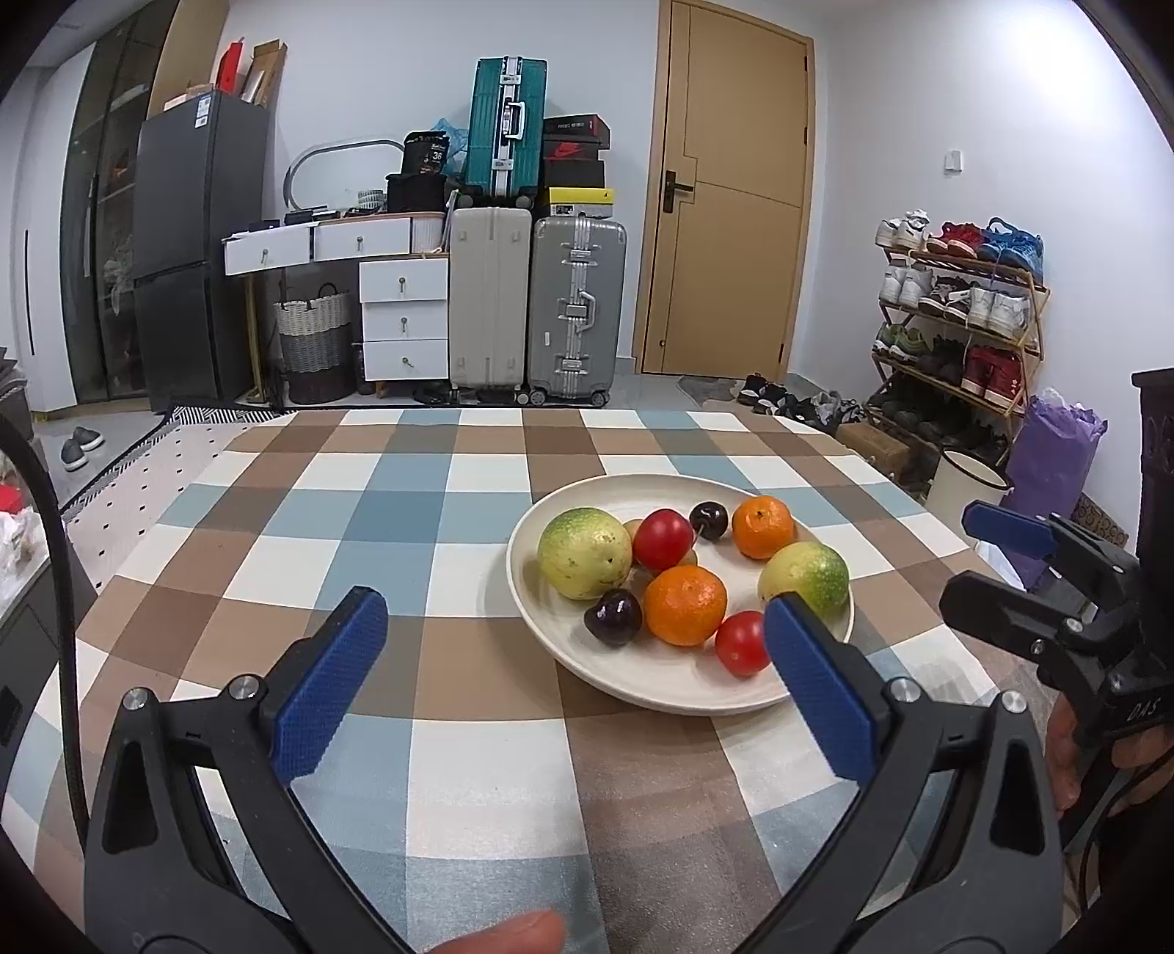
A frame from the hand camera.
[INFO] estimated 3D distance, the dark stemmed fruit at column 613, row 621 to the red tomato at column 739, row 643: 3.0 in
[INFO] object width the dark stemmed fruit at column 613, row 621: 1.3 in
